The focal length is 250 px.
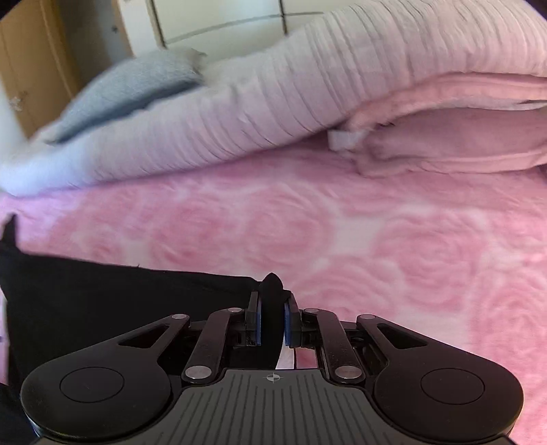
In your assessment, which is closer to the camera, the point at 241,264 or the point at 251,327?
the point at 251,327

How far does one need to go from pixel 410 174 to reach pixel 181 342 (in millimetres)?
319

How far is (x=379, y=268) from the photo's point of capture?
21.1cm

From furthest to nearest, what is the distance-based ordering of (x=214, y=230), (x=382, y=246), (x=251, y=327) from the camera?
1. (x=214, y=230)
2. (x=382, y=246)
3. (x=251, y=327)

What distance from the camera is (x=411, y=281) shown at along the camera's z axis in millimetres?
194

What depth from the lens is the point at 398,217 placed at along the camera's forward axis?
9.61 inches

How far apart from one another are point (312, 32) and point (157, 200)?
0.309 m

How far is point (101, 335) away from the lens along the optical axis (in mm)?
185

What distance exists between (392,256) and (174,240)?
0.782 ft

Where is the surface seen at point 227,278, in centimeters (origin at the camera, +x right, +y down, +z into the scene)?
(-3.5, 4.0, 20.5)

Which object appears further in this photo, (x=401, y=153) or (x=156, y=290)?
(x=401, y=153)

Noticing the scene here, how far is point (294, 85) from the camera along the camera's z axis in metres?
0.247

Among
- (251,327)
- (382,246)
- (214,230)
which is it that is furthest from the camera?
(214,230)

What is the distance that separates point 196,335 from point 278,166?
29.0 centimetres

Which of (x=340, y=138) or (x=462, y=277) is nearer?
(x=462, y=277)

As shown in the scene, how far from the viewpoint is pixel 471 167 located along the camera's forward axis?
0.858ft

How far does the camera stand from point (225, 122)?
0.963ft

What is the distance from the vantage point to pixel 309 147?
1.158ft

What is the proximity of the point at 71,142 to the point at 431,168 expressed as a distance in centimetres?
70.9

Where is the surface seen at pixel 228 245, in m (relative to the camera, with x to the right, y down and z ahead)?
(-0.043, 0.017, 0.264)

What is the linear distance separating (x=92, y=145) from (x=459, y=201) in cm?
61.4

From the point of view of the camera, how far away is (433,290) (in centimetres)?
18.2

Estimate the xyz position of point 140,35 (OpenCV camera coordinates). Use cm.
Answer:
(-78.5, -117.4, 103.6)
